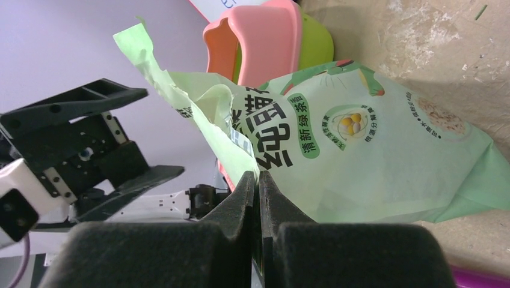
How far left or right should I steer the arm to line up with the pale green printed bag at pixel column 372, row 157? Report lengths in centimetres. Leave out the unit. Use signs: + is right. +7.3
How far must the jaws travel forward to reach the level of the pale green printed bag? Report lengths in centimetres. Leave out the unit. 1.8
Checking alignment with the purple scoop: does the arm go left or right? right
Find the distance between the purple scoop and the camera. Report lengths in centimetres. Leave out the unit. 20.5
